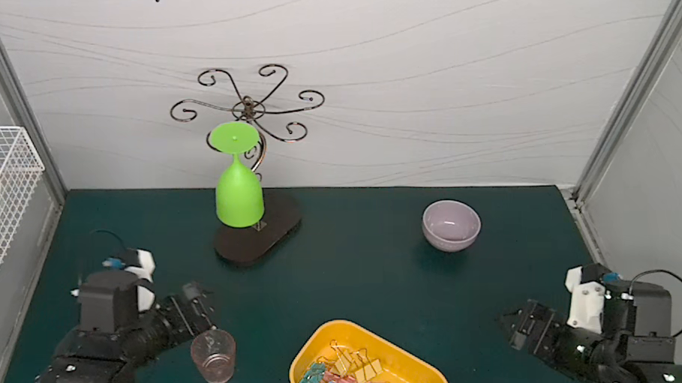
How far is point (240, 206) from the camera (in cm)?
92.7
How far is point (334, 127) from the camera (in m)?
1.15
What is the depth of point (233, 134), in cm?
85.6
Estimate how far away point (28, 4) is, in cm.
92.9
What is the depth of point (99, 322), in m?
0.60
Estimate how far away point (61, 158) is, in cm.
117.8
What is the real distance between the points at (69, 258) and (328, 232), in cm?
53.8
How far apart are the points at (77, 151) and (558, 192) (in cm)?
108.1
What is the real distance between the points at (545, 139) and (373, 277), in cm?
47.9
